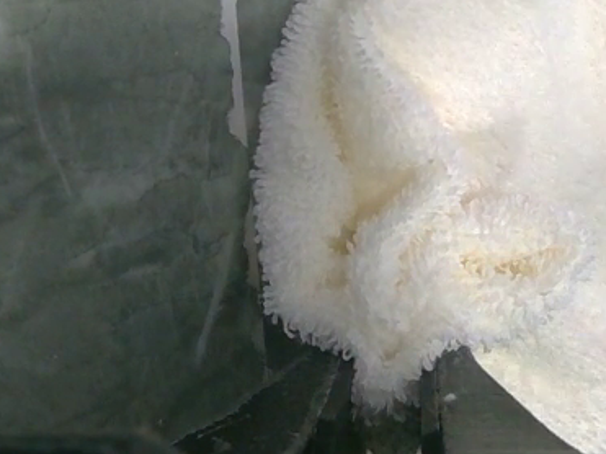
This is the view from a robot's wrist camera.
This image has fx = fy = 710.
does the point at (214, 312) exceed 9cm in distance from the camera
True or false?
true
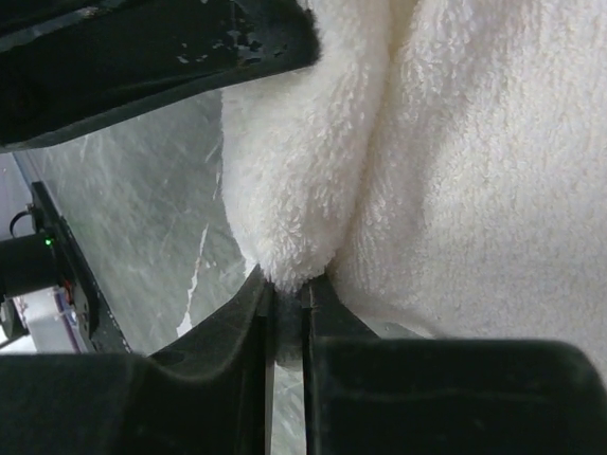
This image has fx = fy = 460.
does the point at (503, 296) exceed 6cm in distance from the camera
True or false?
true
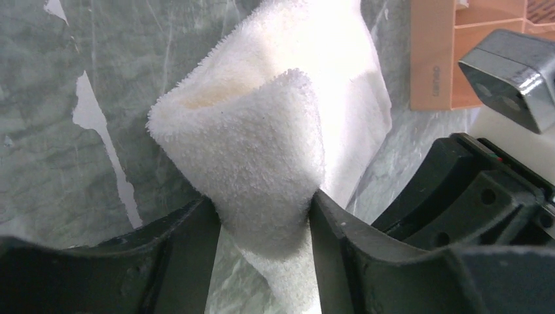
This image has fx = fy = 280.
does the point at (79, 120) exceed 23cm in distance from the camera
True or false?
false
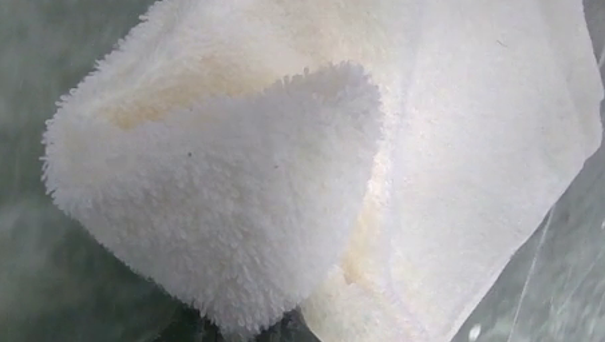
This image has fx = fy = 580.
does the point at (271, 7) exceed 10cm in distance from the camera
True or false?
true
